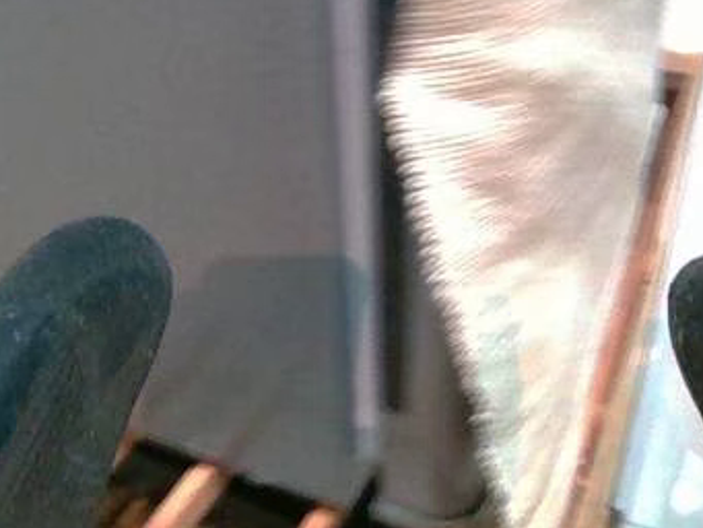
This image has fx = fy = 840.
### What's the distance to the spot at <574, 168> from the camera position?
Somewhere near 8.7 in.

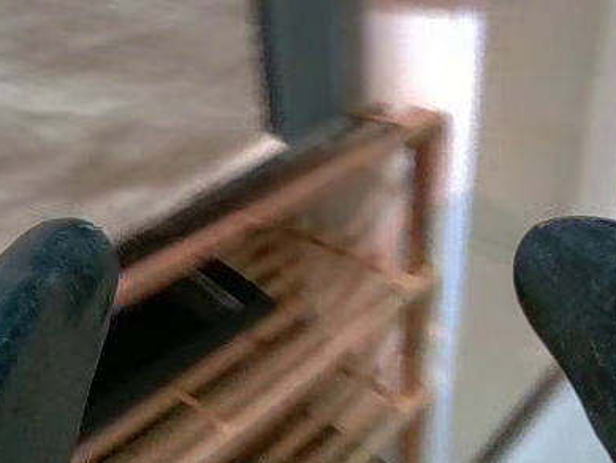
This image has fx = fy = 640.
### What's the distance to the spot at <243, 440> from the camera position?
Somewhere near 21.4 in.

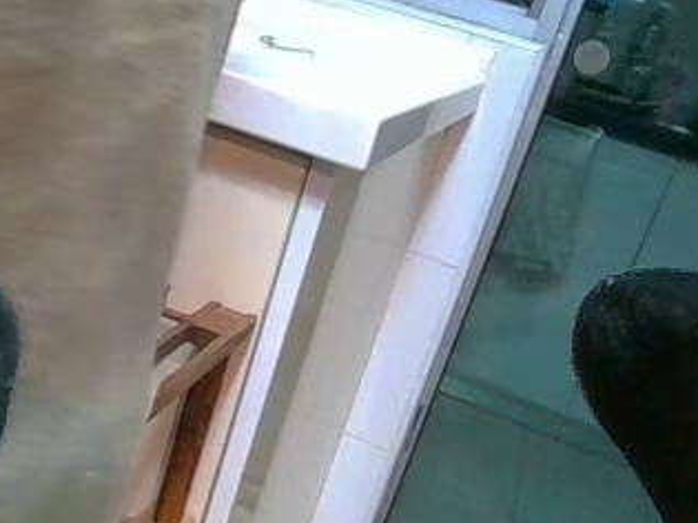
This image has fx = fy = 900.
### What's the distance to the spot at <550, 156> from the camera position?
Somewhere near 48.8 in.

